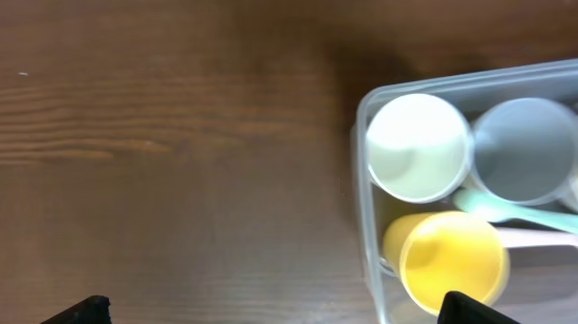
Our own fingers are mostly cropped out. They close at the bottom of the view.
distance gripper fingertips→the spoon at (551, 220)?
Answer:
Around 34.2 cm, I'd say.
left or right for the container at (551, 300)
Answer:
I'm going with right.
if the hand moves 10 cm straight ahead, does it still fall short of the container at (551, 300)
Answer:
Yep
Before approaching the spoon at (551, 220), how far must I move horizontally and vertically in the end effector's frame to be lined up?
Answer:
The sideways and vertical offset from the gripper's axis to the spoon at (551, 220) is 26.2 cm to the right and 9.0 cm down.
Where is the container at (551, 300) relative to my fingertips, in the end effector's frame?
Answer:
Shift 27.6 cm to the right, 16.8 cm down and 17.9 cm forward.
